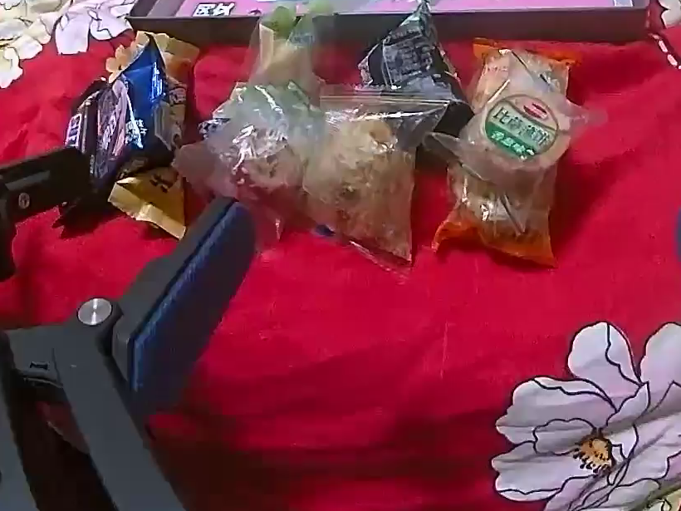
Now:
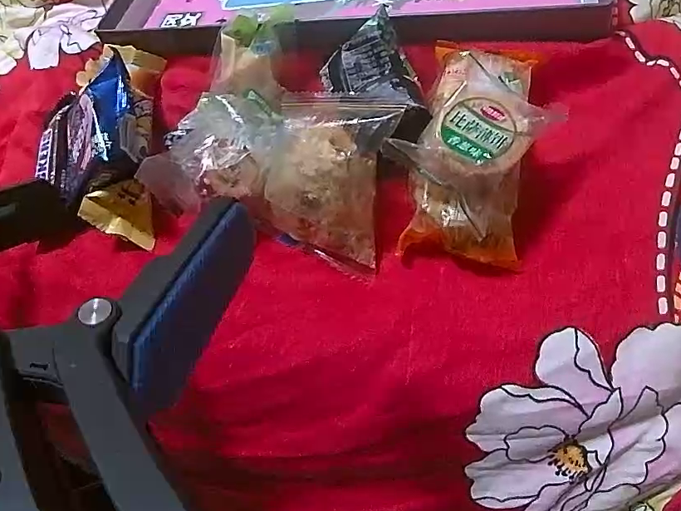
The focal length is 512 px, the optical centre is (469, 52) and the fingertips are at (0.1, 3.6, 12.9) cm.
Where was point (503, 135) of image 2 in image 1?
[545, 132]
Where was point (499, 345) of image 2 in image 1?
[532, 339]
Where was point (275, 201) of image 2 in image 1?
[312, 193]
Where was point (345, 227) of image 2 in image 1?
[382, 220]
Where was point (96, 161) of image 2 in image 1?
[130, 148]
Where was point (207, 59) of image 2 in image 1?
[242, 49]
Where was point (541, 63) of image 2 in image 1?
[577, 63]
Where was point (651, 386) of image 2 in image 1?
[678, 382]
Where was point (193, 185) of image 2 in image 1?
[230, 175]
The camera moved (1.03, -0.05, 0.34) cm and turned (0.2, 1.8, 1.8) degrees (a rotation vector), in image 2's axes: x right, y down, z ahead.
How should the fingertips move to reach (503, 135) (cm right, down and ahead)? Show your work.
Match in image 1: (545, 132)
Lens distortion: small
Corrected for the turn = (545, 132) rotated by (-0.2, -1.8, -1.8) degrees = (531, 131)
Shift in x = 531 - 503 = 28 px
Pixels from centre = 531 - 469 = 62 px
Depth = (focal length · move right - pixels from centre · move ahead) / shift = (512 · 1.03 - 62 · 0.34) / 28 = (527.36 - 21.08) / 28 = 506.28 / 28 = 18.1 cm
Right of the camera = (x - centre x) · depth / focal length = (503 - 469) · 18.1 / 512 = 1.2 cm
Down from the camera = (y - centre y) · depth / focal length = (135 - 52) · 18.1 / 512 = 2.9 cm
Offset = (right, down, depth) - fingertips = (1.2, 2.9, 18.1) - (0.1, 3.6, 12.9) = (1.1, -0.7, 5.2) cm
If I closed now, would that point be between the fingertips? no
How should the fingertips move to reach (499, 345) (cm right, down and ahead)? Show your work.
Match in image 1: (532, 339)
Lens distortion: too large to triangulate
Depth by eye ≈ 15.9 cm
Right of the camera ≈ 1.1 cm
Down from the camera ≈ 10.3 cm
Offset = (right, down, depth) - fingertips = (1.1, 10.3, 15.9) - (0.1, 3.6, 12.9) = (1.0, 6.7, 3.0) cm
If I closed now, would that point be between the fingertips? no
